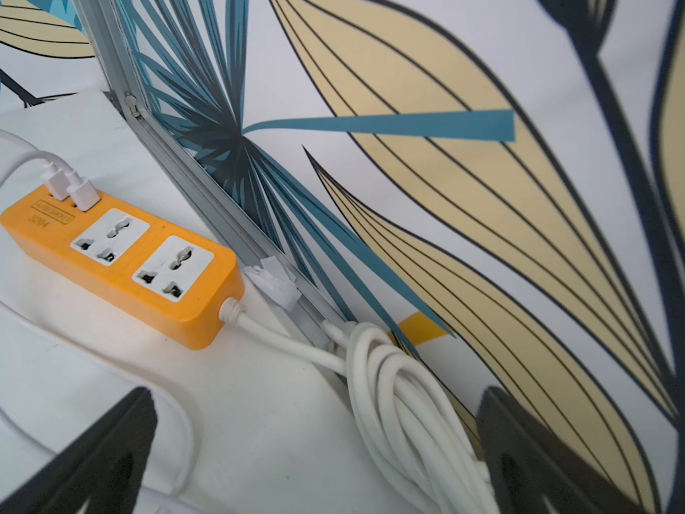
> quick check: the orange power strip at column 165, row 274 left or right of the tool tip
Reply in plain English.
Left, I think.
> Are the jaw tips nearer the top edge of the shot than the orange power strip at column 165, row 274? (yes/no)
No.
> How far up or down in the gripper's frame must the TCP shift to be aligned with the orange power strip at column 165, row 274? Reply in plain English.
It's 2.6 centimetres down in the gripper's frame.
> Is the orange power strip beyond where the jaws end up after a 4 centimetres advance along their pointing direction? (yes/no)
Yes.
